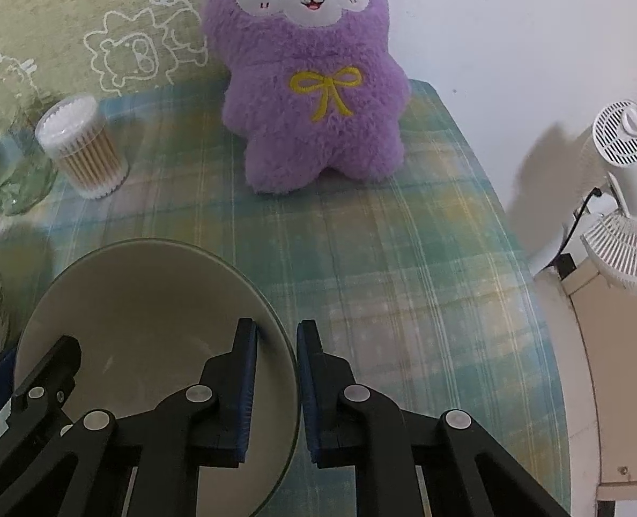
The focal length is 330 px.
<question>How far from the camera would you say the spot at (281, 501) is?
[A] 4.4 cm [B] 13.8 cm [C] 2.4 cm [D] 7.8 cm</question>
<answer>[B] 13.8 cm</answer>
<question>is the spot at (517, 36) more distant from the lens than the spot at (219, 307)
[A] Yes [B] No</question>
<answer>[A] Yes</answer>
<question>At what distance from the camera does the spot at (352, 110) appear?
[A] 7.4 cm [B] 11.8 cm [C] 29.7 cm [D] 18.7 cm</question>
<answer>[D] 18.7 cm</answer>
